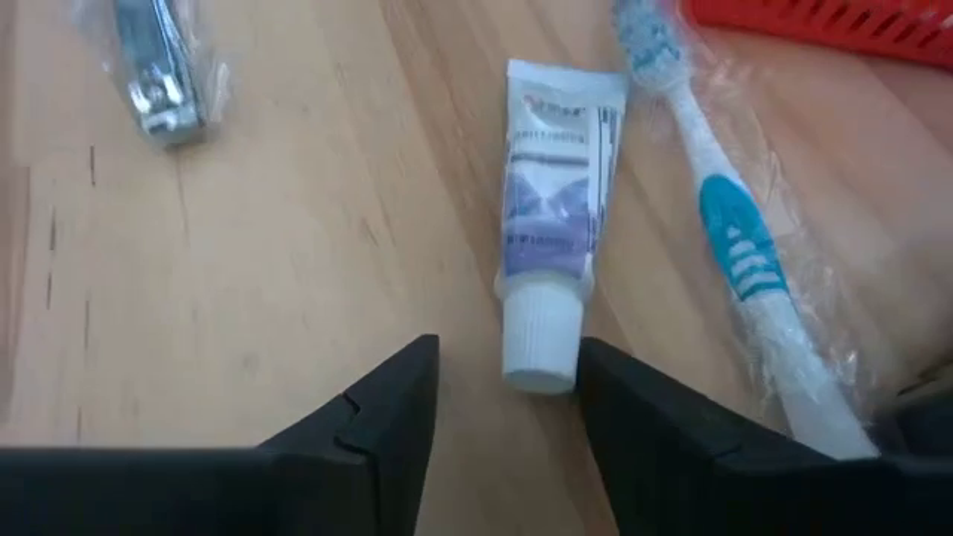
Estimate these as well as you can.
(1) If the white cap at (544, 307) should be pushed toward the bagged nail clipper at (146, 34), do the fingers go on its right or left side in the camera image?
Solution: right
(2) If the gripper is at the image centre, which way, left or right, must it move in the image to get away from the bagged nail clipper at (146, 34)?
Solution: right
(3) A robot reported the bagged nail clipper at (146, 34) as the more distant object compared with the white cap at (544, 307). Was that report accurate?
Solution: yes
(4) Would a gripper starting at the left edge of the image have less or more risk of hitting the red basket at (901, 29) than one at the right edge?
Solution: less
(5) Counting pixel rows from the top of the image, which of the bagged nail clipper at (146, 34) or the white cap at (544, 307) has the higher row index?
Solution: the white cap
